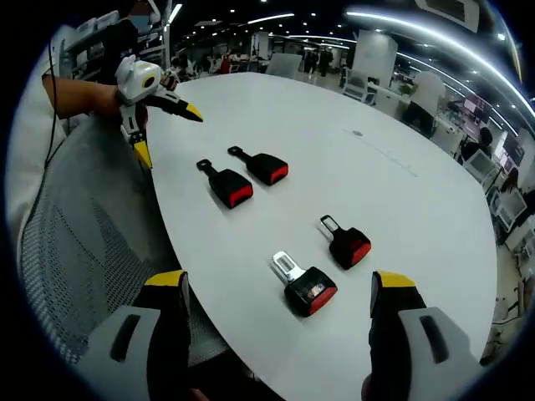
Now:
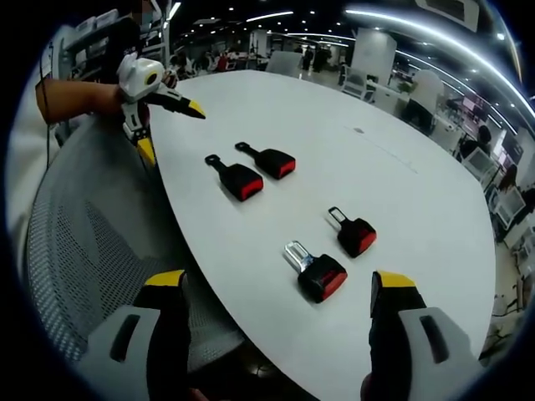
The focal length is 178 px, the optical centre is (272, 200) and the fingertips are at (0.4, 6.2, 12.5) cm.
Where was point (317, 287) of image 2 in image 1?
[304, 301]
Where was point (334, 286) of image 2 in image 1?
[323, 300]
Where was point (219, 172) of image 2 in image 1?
[209, 178]
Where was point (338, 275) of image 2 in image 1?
[326, 289]
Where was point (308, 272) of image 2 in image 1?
[294, 286]
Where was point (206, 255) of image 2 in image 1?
[193, 263]
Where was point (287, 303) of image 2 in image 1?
[273, 317]
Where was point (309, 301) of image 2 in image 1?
[296, 315]
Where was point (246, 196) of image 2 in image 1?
[234, 203]
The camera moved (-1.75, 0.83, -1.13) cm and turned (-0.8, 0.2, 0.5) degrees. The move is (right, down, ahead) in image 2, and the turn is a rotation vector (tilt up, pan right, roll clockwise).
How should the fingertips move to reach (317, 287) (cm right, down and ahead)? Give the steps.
In image 1: (304, 301)
Lens distortion: too large to triangulate
Estimated depth ≈ 18.8 cm
Right of the camera ≈ 5.3 cm
Down from the camera ≈ 10.4 cm
Offset = (right, down, depth) − fingertips = (5.3, 10.4, 18.8) − (0.4, 6.2, 12.5) = (4.9, 4.2, 6.3) cm
Between the fingers? no
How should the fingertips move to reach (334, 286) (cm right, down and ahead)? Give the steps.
In image 1: (323, 300)
Lens distortion: too large to triangulate
Estimated depth ≈ 19.3 cm
Right of the camera ≈ 7.8 cm
Down from the camera ≈ 10.7 cm
Offset = (right, down, depth) − fingertips = (7.8, 10.7, 19.3) − (0.4, 6.2, 12.5) = (7.4, 4.5, 6.8) cm
Between the fingers? no
